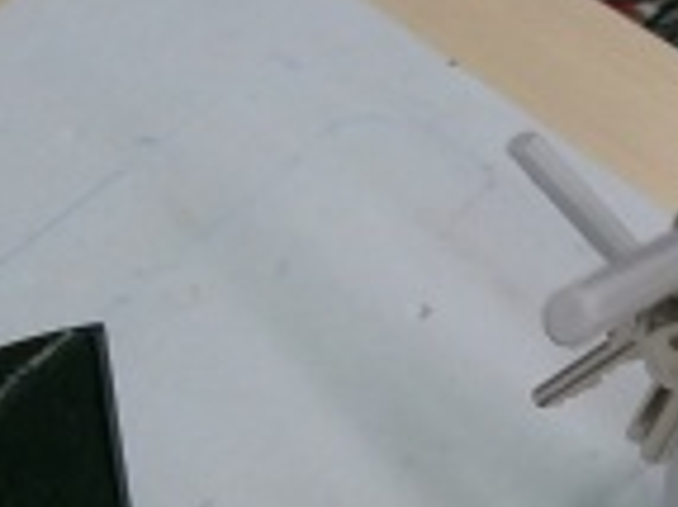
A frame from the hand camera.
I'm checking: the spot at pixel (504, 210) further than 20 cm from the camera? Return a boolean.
true
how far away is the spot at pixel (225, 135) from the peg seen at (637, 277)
About 33.2 cm, straight-line.
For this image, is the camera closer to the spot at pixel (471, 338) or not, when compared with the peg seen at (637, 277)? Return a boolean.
false
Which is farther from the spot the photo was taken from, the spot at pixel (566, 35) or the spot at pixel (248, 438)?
the spot at pixel (566, 35)
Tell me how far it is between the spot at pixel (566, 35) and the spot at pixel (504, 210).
Around 10.9 cm, point to point.
